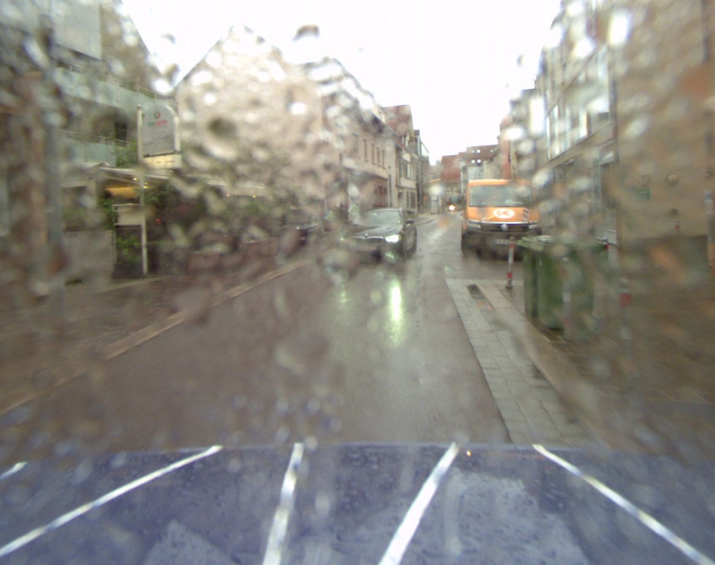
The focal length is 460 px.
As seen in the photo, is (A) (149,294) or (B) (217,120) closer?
(A) (149,294)

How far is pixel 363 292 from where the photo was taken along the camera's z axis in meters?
8.97

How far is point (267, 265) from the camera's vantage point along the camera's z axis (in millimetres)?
12670

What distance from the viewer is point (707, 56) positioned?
29.4ft

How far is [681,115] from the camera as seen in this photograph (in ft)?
42.6

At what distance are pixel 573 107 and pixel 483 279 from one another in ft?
45.0

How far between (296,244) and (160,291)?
418 inches

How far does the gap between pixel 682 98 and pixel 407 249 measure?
27.0 ft

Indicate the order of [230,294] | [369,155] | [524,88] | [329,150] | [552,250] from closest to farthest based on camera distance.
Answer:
1. [552,250]
2. [230,294]
3. [329,150]
4. [369,155]
5. [524,88]

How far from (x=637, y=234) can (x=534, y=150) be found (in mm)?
22805

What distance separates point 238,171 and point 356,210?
25.0ft

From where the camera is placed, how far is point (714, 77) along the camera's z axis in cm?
895

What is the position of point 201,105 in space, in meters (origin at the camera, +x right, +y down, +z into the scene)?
(-8.42, -9.36, 22.74)

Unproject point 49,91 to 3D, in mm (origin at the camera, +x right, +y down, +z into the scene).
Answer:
(-3683, -2240, 4829)

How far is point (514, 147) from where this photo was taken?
156 ft

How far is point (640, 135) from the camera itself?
43.5 feet

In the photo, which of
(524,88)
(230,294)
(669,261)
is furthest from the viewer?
(524,88)

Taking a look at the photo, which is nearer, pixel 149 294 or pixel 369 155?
pixel 149 294

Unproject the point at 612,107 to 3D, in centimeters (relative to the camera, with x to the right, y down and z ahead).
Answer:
(741, -524, 1419)

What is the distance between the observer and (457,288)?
9.34 metres

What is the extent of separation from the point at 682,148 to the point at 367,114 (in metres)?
16.6

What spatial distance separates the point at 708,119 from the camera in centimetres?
907
